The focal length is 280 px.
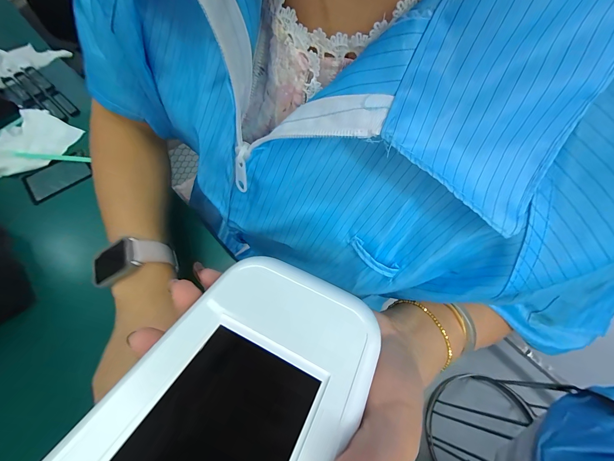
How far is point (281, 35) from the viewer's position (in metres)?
0.142

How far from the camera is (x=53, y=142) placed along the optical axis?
0.407 meters

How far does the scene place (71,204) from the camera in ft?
1.260

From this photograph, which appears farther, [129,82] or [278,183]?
[129,82]

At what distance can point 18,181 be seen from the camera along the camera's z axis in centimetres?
38.5

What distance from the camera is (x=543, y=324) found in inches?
9.95

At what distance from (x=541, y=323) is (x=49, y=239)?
560 mm

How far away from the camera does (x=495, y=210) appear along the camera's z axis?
122 millimetres

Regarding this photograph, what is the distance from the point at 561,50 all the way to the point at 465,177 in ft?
0.172

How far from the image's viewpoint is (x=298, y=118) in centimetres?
14.1

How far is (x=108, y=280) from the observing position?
23.8 centimetres

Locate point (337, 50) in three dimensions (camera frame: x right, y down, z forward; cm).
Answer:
(1.5, -8.6, 13.3)

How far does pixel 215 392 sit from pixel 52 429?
1.164 ft

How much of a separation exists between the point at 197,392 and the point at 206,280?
5.7cm

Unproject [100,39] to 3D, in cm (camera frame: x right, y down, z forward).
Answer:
(-15.3, -14.1, 20.6)

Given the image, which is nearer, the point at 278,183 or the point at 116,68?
the point at 278,183

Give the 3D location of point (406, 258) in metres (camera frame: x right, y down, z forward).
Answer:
(0.064, 0.018, 0.180)

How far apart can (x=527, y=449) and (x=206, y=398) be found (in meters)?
0.650

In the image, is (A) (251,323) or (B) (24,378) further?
(B) (24,378)

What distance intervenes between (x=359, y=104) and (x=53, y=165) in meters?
0.474

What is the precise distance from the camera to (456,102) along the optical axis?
0.115m

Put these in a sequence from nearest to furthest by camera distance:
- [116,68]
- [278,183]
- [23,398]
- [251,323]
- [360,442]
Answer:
[360,442], [251,323], [278,183], [116,68], [23,398]

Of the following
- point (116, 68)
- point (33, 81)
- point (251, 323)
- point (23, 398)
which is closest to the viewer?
point (251, 323)
